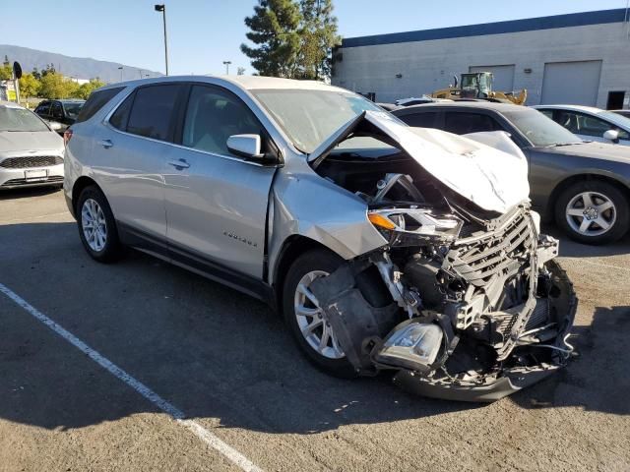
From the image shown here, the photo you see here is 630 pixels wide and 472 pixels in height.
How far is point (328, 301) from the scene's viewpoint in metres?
3.01

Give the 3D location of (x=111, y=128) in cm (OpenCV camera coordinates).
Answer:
(-208, -110, 529)

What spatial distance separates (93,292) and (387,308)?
3.11m

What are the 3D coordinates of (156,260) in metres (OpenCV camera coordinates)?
(-1.78, 0.27, 5.78)

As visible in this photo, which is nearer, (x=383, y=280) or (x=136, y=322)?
(x=383, y=280)

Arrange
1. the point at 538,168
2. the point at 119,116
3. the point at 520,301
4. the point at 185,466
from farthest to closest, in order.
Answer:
the point at 538,168
the point at 119,116
the point at 520,301
the point at 185,466

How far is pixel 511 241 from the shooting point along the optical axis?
3357 millimetres

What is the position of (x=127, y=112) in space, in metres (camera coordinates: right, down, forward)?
(-1.89, -1.24, 5.20)

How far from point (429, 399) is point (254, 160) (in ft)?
6.57

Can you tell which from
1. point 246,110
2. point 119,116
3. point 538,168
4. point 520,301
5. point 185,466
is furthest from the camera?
point 538,168

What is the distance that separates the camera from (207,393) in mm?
3213

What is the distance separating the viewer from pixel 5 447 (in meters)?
2.72

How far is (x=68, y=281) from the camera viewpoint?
5.12 m

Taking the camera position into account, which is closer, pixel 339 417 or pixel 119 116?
pixel 339 417

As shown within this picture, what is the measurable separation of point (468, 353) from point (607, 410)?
34.0 inches

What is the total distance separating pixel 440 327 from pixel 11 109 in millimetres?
11001

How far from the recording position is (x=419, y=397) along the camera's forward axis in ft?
10.4

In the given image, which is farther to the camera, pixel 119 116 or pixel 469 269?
pixel 119 116

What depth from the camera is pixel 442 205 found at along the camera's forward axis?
3.17 meters

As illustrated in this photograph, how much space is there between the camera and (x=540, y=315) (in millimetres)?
3459

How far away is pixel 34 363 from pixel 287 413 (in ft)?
6.10

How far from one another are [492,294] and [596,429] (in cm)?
92

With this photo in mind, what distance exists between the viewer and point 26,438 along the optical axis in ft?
9.18
